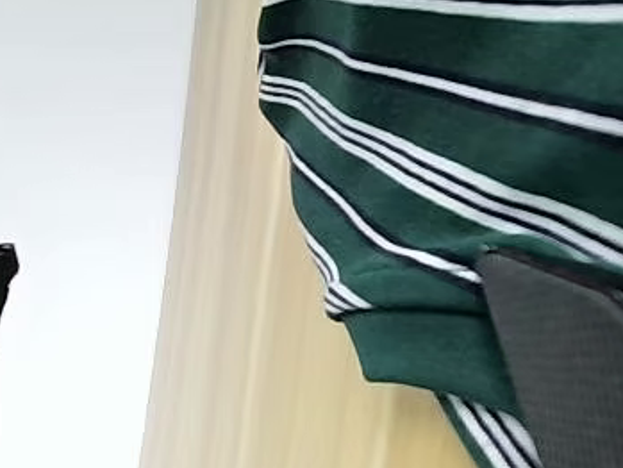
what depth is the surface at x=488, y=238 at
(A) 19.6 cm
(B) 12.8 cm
B
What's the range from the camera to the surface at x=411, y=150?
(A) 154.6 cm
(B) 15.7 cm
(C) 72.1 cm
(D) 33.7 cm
B
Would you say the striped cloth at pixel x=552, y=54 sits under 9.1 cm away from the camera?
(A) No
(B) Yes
A
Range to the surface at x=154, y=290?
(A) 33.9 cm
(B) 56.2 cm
B
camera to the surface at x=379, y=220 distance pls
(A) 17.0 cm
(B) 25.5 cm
A
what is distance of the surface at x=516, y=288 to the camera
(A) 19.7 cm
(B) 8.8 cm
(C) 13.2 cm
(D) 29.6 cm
B
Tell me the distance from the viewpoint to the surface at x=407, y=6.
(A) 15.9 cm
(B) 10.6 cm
A
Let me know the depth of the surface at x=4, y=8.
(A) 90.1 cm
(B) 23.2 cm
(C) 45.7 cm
C
